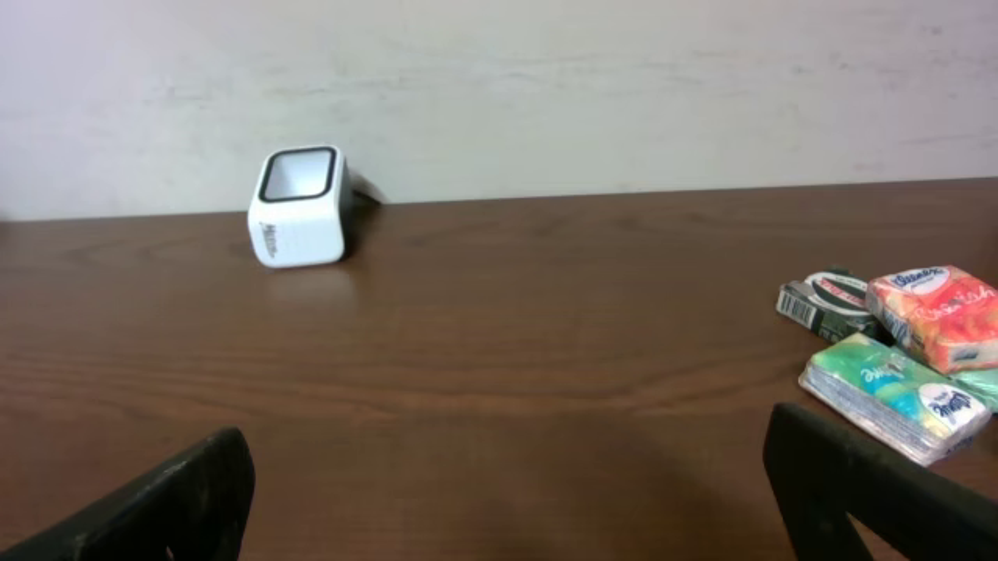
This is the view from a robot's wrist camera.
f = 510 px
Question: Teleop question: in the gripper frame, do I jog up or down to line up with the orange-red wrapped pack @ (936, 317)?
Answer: For pointing at the orange-red wrapped pack @ (936, 317), the required vertical shift in the gripper's own frame is down.

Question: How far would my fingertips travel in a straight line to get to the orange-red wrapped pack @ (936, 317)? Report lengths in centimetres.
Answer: Measured from the fingertips, the orange-red wrapped pack @ (936, 317) is 33.3 centimetres away.

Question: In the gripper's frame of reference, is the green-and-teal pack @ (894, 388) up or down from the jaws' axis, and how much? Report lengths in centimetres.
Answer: In the gripper's frame, the vertical correction needed to align with the green-and-teal pack @ (894, 388) is 9.9 centimetres down.

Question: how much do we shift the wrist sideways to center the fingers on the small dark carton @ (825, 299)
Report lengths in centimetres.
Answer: The lateral move that lines the hand up with the small dark carton @ (825, 299) is 23.7 centimetres right.

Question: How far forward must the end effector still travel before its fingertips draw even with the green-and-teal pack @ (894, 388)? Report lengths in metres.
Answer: The approach depth from the fingertips to the green-and-teal pack @ (894, 388) is about 0.156 metres.

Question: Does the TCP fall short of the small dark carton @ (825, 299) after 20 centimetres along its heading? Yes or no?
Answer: yes

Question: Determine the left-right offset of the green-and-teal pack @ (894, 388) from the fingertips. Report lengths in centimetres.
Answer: The side-to-side move that centers the gripper on the green-and-teal pack @ (894, 388) is 21.9 centimetres right.

